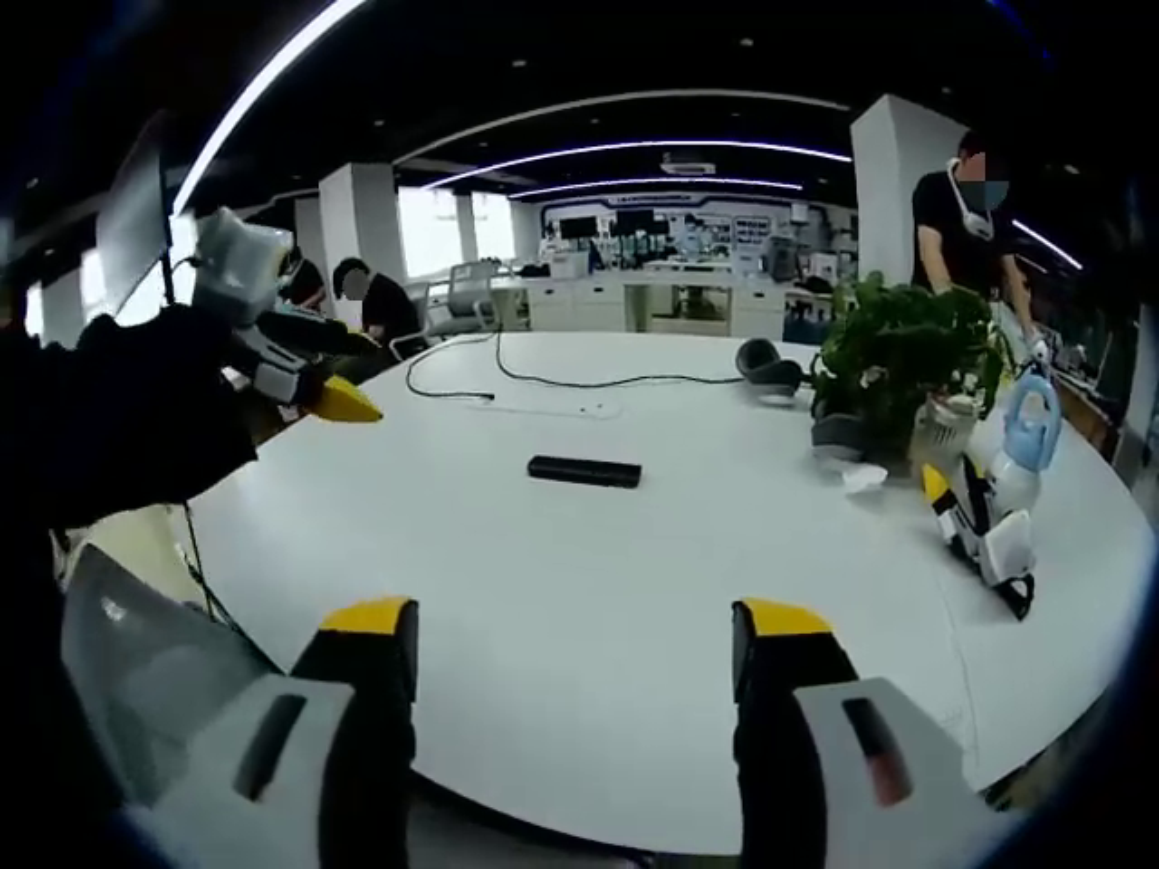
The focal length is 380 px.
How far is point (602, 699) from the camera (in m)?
0.236
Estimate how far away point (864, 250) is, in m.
1.925
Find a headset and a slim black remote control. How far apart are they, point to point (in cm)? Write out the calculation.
Headset: pixel (774, 386), depth ≈ 64.4 cm
Slim black remote control: pixel (584, 471), depth ≈ 49.6 cm
Gap across the image ≈ 38.6 cm
Depth gap = 64.4 - 49.6 = 14.8 cm
Distance = √(gap across the image² + depth gap²) = √(38.6² + 14.8²) = 41.3 cm
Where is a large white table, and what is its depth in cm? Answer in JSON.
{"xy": [598, 598], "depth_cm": 32.6}
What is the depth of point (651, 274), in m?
2.704
